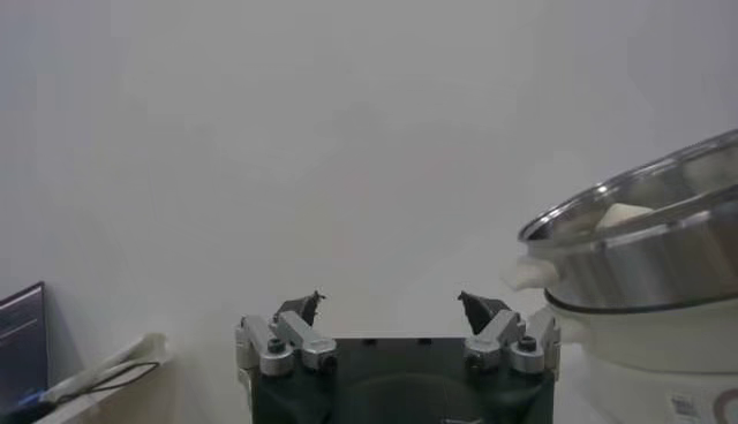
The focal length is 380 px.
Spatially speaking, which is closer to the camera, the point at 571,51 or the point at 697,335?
the point at 697,335

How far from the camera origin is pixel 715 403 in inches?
11.04

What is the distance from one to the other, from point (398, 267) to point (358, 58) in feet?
1.26

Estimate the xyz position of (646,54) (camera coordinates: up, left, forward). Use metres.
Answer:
(0.280, -0.485, 0.661)

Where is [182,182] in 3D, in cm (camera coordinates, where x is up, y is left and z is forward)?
(5.8, 35.4, 71.1)

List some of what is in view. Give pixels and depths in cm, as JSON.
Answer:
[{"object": "steamer", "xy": [646, 255], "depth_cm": 28.2}]

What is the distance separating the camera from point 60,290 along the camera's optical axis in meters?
0.74

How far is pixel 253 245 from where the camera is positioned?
0.71m

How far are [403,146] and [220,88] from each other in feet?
1.16

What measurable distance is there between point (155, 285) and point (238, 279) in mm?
167

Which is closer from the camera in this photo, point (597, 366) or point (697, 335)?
point (697, 335)

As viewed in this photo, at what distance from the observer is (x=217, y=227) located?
711mm

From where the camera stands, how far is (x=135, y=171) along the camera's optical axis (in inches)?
28.30

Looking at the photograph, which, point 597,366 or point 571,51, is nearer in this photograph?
point 597,366

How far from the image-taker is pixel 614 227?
0.963ft

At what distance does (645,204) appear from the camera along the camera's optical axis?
0.47 metres

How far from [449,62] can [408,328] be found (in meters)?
0.49

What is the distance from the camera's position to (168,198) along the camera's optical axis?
71.5cm
